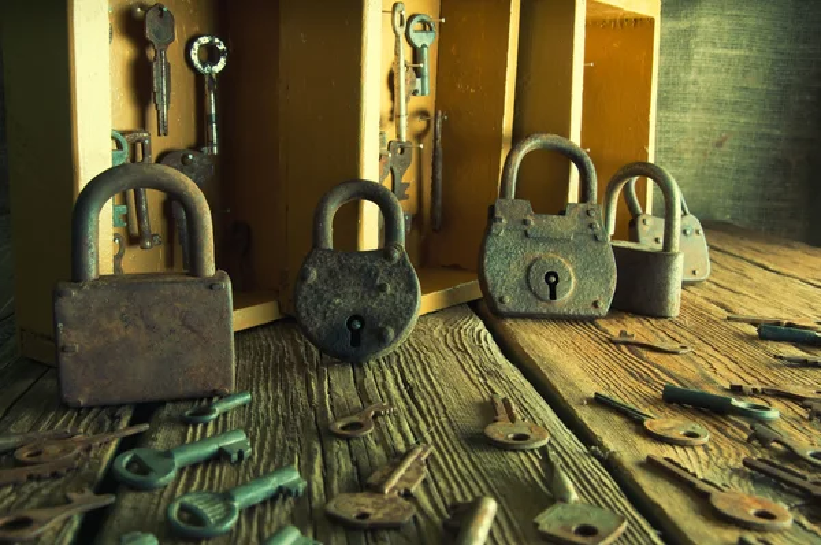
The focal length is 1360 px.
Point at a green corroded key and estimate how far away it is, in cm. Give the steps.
Position in the image: (229, 504)
Endpoints: (171, 526), (301, 477)
Span in pixels = √((301 - 171)² + (526 - 477)²) = 139 px
Real span ≈ 5.0 cm
Depth = focal length · real span / span in pixels = 1360 · 5.0 / 139 = 48.9 cm
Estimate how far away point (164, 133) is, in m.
0.725
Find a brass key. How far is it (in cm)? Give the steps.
Position in the image: (69, 445)
Endpoints: (15, 458), (148, 426)
Span in pixels = √((148 - 15)² + (458 - 426)²) = 137 px
Real span ≈ 5.3 cm
Depth = focal length · real span / span in pixels = 1360 · 5.3 / 137 = 52.6 cm
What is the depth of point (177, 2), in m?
0.731
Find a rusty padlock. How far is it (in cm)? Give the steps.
Position in the image: (142, 308)
Endpoints: (137, 163), (145, 399)
Span in pixels = √((145 - 137)² + (399 - 163)²) = 236 px
Real span ≈ 10.1 cm
Depth = focal length · real span / span in pixels = 1360 · 10.1 / 236 = 58.2 cm
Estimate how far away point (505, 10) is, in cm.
82.4
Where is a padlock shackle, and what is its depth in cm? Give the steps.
Position in the image: (133, 181)
Endpoints: (71, 219), (210, 210)
Span in pixels = √((210 - 71)² + (219 - 210)²) = 139 px
Real span ≈ 5.9 cm
Depth = focal length · real span / span in pixels = 1360 · 5.9 / 139 = 57.7 cm
